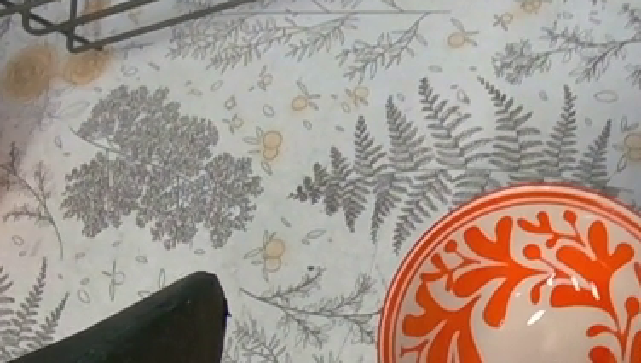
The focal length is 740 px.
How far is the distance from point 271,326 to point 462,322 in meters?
0.100

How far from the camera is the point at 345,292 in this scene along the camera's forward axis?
345 millimetres

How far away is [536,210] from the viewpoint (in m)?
0.273

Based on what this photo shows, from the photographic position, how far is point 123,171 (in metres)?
0.423

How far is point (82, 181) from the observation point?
0.431 m

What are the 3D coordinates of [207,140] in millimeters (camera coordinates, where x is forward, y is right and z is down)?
(409, -59, -22)

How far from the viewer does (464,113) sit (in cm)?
35.7

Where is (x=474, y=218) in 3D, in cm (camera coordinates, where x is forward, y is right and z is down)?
(27.7, 5.9, 1.4)

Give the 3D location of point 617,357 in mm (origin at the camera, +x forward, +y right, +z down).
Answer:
(271, 115, 68)

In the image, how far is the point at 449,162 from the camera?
0.350 m

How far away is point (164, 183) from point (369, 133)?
0.115m

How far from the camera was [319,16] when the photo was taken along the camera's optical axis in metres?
0.414

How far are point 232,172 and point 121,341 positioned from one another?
287 millimetres

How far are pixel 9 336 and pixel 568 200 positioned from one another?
0.298 metres

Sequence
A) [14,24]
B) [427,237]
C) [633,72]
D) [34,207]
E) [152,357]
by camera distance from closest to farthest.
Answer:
1. [152,357]
2. [427,237]
3. [633,72]
4. [34,207]
5. [14,24]

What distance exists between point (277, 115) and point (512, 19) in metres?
0.132

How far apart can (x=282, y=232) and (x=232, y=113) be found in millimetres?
79

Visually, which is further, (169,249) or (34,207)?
(34,207)

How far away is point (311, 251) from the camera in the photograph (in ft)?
1.181

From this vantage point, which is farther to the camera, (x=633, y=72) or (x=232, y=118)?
(x=232, y=118)

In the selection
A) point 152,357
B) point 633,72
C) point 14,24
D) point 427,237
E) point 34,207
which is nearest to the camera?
point 152,357

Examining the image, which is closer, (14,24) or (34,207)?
(34,207)

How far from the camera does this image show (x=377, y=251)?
1.137ft
